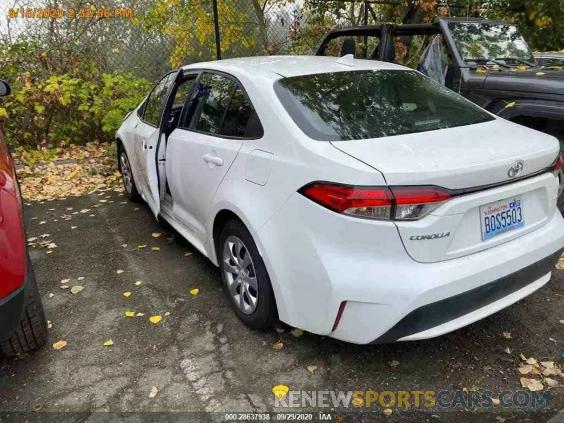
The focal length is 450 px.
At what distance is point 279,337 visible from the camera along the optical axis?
2.77 metres

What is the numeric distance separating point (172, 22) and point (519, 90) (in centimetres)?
668

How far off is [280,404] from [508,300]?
130 centimetres

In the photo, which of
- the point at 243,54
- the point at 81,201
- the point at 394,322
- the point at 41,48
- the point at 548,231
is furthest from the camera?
the point at 243,54

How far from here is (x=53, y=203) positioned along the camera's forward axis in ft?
17.9

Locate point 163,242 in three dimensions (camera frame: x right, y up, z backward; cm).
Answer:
(-112, -29, -421)

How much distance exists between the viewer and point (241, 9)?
8.86 meters

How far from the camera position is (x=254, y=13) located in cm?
913

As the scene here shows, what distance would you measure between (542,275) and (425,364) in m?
0.81

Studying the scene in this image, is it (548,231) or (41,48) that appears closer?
(548,231)

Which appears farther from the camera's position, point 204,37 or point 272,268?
point 204,37

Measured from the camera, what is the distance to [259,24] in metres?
9.19

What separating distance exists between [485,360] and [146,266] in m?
2.63

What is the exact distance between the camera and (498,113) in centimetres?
414

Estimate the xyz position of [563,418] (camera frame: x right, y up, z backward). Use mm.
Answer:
(1356, -997, -2150)

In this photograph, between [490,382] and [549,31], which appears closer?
[490,382]

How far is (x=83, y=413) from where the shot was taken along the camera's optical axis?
7.41 feet

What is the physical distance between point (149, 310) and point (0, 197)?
50.9 inches

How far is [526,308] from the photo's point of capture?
2.99 metres

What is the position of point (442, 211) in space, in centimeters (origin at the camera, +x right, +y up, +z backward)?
(71, 0, -198)

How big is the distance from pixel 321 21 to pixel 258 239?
27.1 feet

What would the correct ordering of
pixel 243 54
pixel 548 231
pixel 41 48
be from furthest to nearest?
pixel 243 54 → pixel 41 48 → pixel 548 231

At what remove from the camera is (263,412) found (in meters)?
2.23
